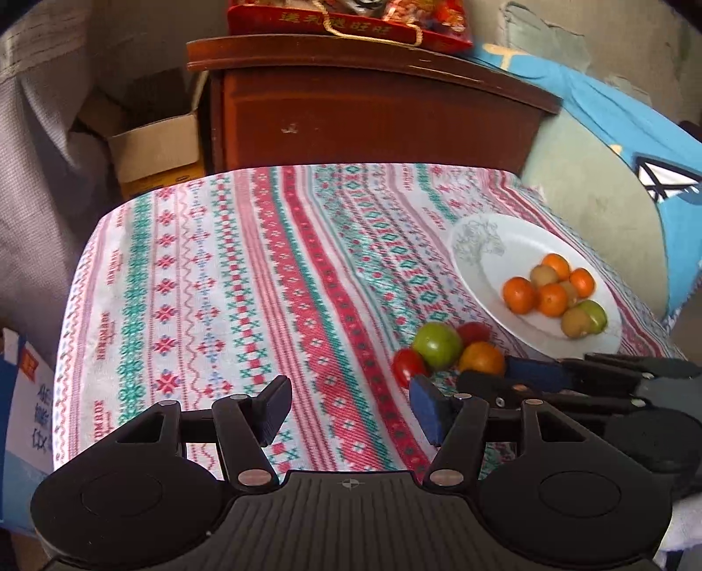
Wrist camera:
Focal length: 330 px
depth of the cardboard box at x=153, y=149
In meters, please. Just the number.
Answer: 0.33
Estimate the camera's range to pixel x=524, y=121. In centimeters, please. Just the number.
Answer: 37
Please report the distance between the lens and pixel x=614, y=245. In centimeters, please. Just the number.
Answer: 35
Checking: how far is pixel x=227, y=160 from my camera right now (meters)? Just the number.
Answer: 0.29
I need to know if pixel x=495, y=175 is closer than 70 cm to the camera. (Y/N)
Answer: Y
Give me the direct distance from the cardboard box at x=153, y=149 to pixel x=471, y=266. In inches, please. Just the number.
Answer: 16
